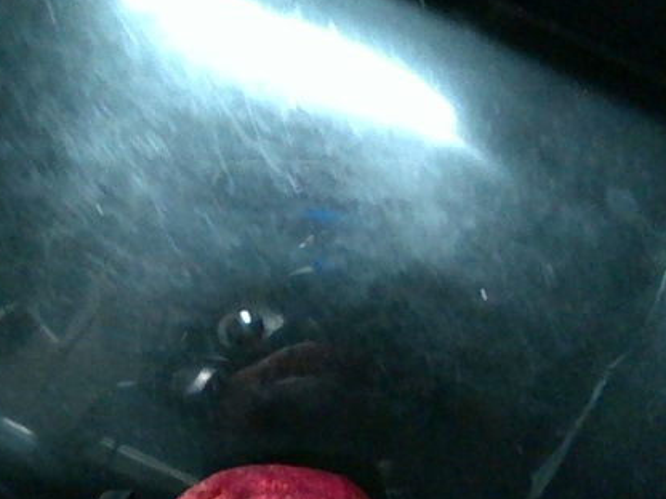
- the point at x=112, y=171 depth: 17 centimeters
- the point at x=231, y=287 range from camera: 17 centimeters
- distance camera to the point at x=120, y=229: 17 centimeters
